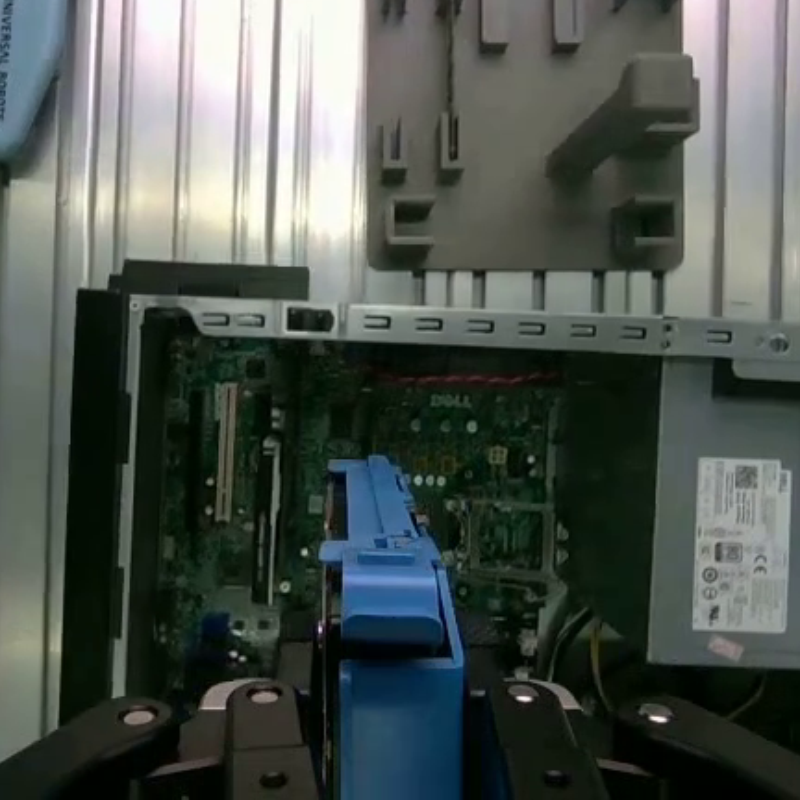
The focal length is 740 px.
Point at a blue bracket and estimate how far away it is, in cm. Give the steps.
Location: (400, 689)
Opposite edges: (344, 633), (455, 624)
Size in the image = √((455 - 344)² + (633 - 624)²) = 111 px
Actual size ≈ 2.0 cm
Distance from the camera = focal length × actual size / size in the image = 740 × 2.0 / 111 = 13.3 cm
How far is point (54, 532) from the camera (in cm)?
49.0
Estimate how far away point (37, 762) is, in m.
0.10
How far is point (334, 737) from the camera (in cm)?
12.7
